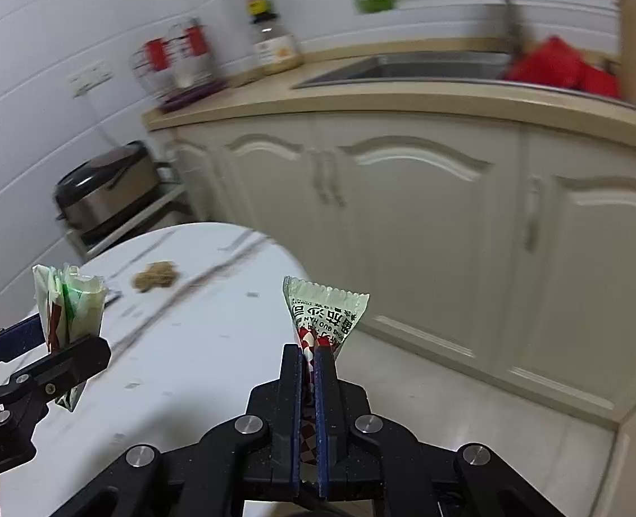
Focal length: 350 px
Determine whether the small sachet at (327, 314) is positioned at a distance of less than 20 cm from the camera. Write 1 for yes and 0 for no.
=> 1
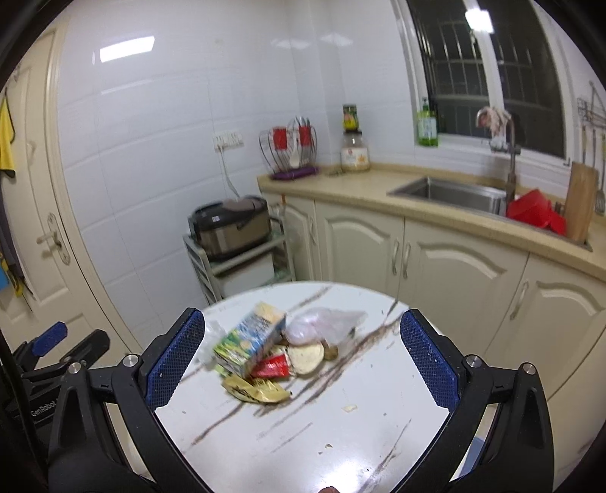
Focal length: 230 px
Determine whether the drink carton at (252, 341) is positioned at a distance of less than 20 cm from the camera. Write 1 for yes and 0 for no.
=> 0
